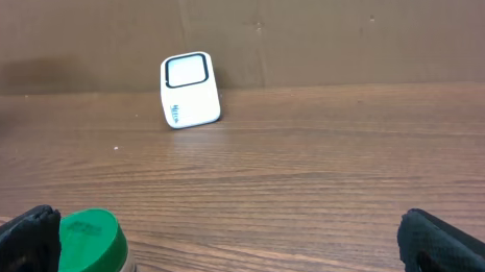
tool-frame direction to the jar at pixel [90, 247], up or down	down
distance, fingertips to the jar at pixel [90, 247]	7.4 in
